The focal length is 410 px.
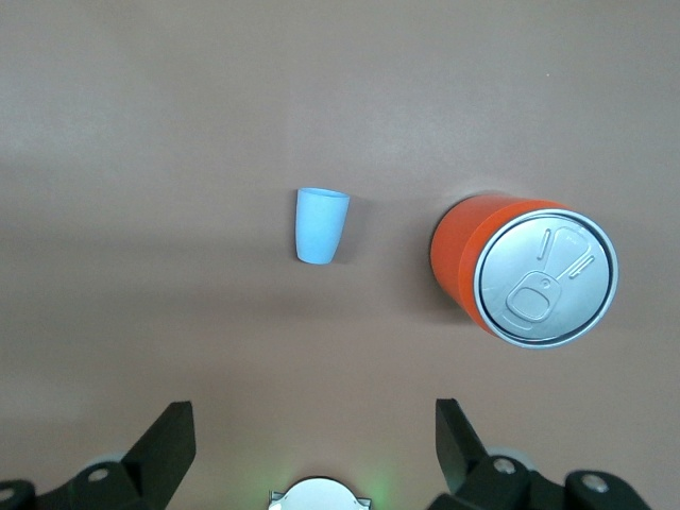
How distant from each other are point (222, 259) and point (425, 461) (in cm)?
50.5

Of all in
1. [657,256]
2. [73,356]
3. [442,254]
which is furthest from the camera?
[73,356]

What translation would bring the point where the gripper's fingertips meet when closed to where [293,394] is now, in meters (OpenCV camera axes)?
(-0.074, 0.180, 0.550)

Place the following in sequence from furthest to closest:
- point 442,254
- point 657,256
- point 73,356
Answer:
point 73,356 → point 657,256 → point 442,254

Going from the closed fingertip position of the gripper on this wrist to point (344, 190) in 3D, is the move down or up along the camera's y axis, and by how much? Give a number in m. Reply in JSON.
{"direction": "up", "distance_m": 0.163}

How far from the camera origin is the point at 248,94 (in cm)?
62.0

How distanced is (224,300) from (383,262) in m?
0.269

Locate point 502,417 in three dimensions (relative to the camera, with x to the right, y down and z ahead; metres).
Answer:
(0.279, 0.281, 0.715)

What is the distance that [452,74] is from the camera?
0.610 metres

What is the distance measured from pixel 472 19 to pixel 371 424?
2.195ft

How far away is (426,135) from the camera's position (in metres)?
0.627

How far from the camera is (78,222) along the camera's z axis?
662 millimetres

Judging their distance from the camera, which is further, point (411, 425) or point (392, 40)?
point (411, 425)

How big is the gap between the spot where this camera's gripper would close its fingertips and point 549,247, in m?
0.382

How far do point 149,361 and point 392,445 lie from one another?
45.1cm

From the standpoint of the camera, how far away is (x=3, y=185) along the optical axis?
25.65 inches

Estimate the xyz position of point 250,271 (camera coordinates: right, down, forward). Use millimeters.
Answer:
(-151, 24, 674)

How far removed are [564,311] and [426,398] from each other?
324mm

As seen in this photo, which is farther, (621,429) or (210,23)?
(621,429)

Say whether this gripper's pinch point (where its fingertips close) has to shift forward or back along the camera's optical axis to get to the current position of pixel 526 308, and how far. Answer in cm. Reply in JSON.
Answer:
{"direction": "forward", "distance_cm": 30.4}

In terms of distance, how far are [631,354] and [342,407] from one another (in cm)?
49.9

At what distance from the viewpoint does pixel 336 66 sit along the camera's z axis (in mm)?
611

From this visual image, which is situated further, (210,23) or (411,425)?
(411,425)

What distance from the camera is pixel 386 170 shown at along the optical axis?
639mm

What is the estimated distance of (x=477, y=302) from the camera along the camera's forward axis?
468 mm

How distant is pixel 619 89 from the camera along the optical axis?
2.000 ft

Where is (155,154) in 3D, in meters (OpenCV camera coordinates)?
(-0.293, -0.160, 0.640)
